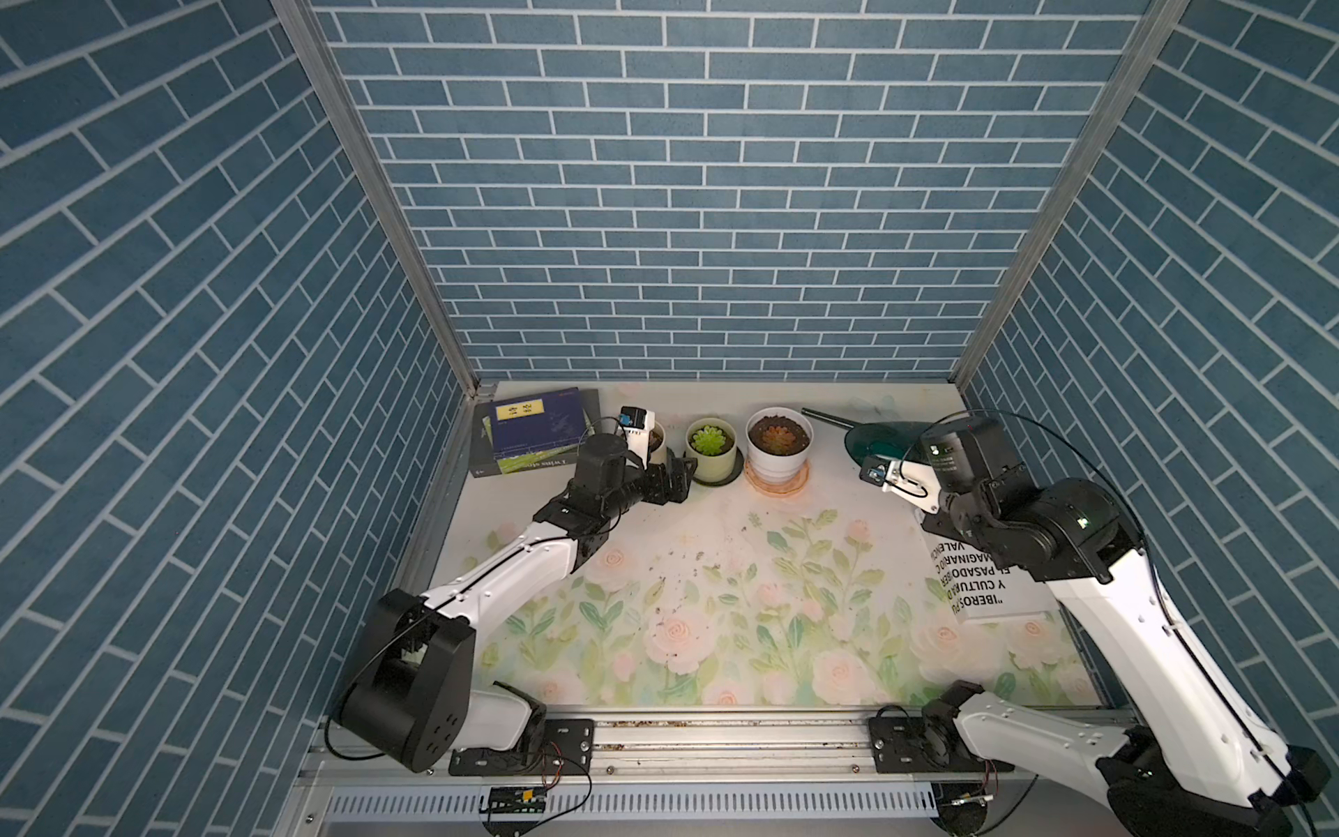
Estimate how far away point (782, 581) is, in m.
0.927
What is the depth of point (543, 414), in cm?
106.6
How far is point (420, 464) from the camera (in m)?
1.058
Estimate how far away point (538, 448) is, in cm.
102.8
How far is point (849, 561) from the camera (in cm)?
94.7
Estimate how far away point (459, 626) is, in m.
0.444
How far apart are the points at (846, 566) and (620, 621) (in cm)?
41.8
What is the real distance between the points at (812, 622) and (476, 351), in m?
0.939
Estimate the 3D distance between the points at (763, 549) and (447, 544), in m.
0.598
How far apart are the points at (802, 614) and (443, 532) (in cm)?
68.9
